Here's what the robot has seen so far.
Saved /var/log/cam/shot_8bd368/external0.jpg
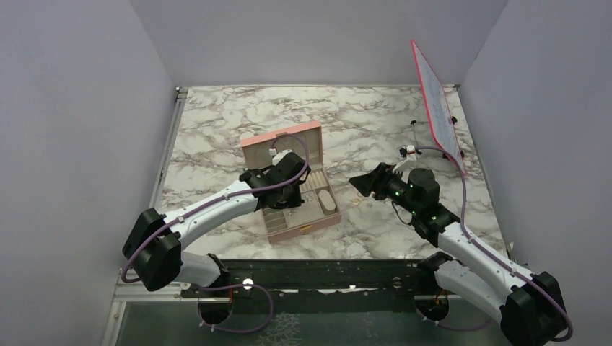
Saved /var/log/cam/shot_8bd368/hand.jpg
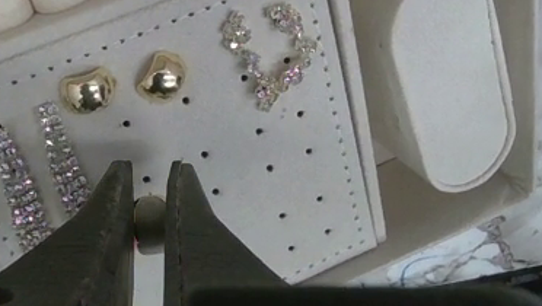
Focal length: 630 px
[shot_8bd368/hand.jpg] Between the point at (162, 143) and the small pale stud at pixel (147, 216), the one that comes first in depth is the small pale stud at pixel (147, 216).
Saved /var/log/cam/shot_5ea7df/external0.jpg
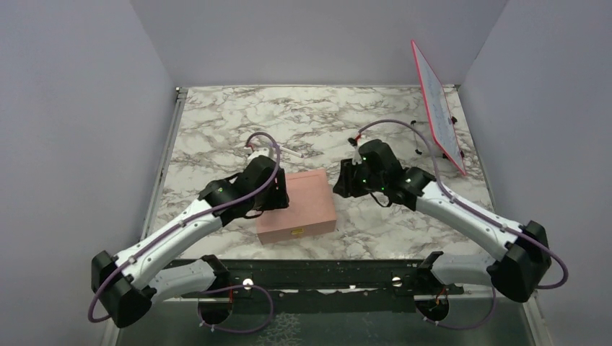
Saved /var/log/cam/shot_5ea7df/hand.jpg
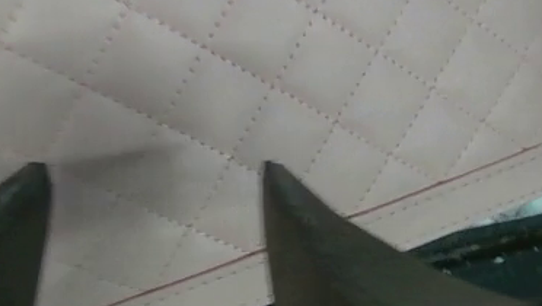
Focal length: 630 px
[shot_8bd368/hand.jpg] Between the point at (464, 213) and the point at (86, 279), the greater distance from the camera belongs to the point at (464, 213).
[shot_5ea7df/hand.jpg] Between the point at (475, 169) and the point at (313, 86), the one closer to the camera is the point at (313, 86).
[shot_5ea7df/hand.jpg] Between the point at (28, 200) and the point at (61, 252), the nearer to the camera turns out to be the point at (28, 200).
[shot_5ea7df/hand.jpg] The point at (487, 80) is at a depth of 0.204 m.
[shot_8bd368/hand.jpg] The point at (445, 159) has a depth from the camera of 0.190 m.
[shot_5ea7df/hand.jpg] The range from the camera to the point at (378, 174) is 0.201 m.
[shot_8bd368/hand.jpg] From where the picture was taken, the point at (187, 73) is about 0.153 m away.
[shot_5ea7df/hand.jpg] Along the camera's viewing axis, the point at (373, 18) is 0.180 m out.
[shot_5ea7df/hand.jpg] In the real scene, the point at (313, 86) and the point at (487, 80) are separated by 0.060 m, point to point.
